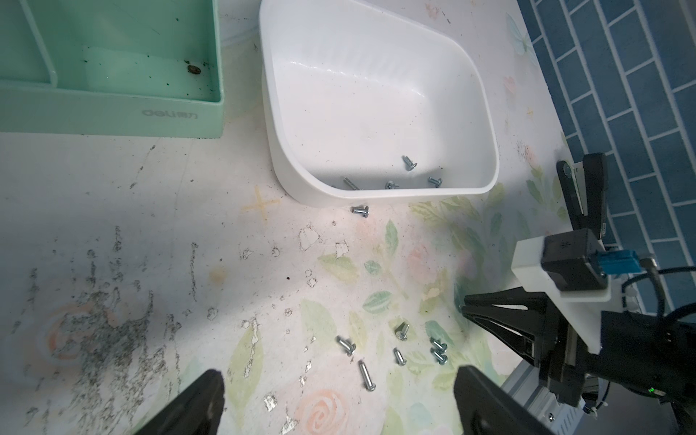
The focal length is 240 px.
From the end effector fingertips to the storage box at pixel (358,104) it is 25.5cm.
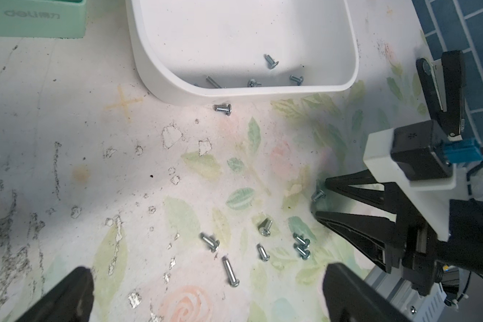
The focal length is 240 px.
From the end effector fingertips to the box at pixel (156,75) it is 12.4cm.
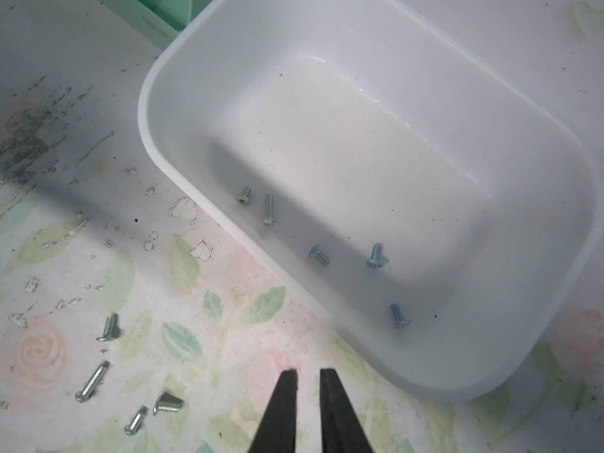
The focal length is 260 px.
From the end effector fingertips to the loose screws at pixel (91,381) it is 17.8cm.
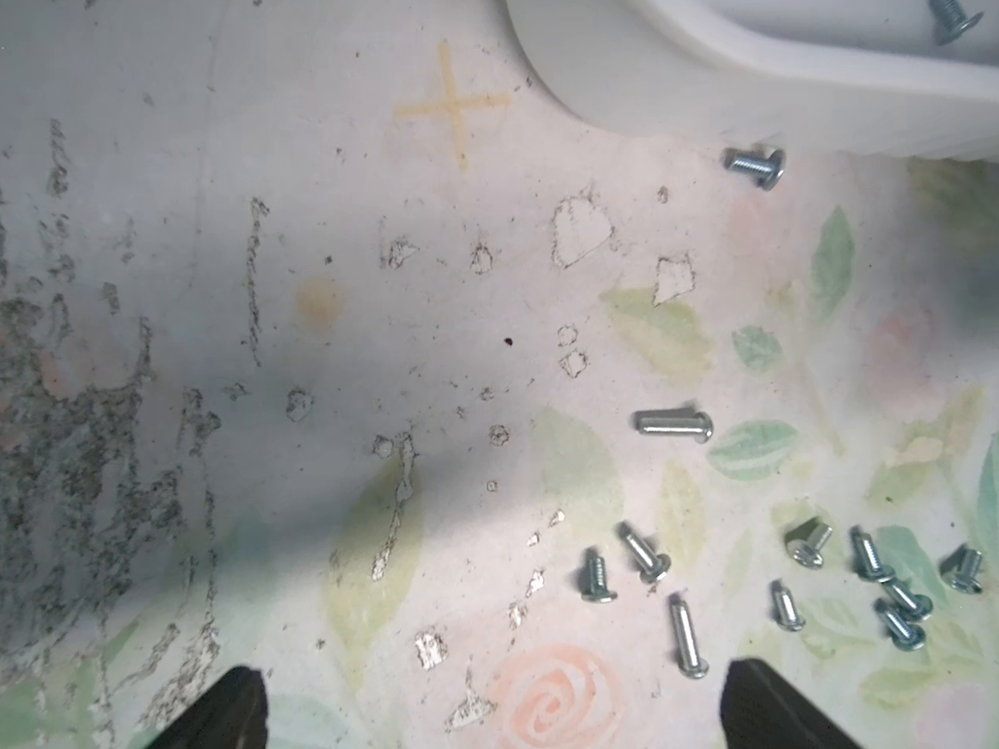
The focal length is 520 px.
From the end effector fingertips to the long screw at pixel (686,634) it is 10.8cm.
